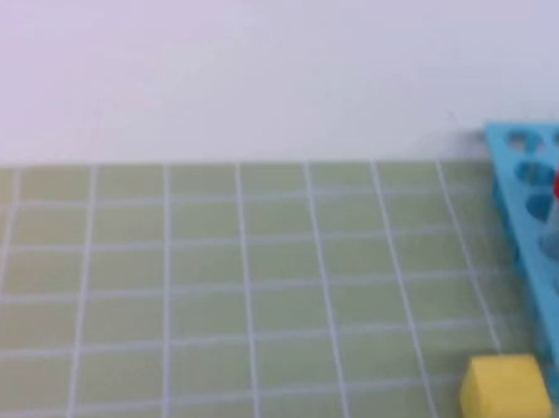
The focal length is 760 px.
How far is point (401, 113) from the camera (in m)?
0.580
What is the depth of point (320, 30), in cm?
52.4
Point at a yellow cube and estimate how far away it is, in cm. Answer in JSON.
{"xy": [506, 399], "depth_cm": 40.3}
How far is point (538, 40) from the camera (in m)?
0.549
